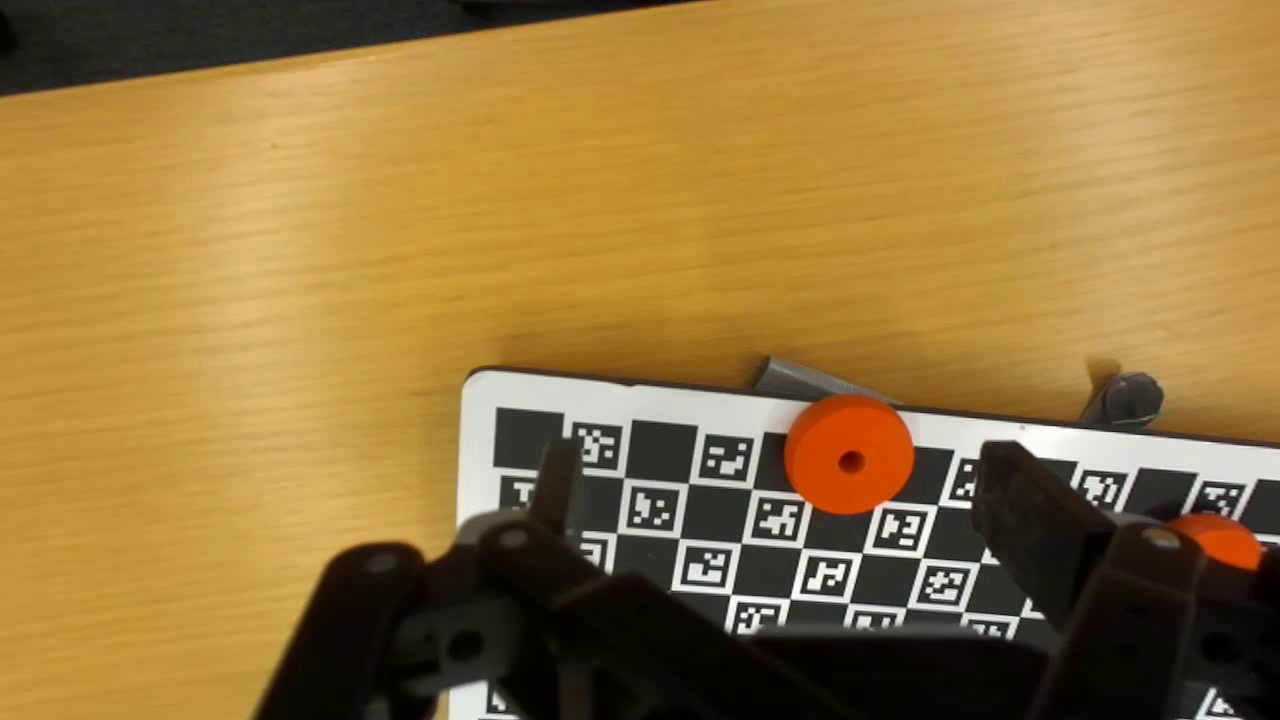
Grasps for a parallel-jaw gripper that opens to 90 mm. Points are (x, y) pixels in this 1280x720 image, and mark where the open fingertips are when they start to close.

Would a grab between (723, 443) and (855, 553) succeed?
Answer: No

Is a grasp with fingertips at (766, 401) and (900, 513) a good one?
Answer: Yes

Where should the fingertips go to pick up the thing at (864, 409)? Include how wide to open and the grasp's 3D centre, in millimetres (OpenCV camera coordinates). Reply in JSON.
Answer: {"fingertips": [[760, 497], [934, 400]], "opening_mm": 59, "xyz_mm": [62, 26, 223]}

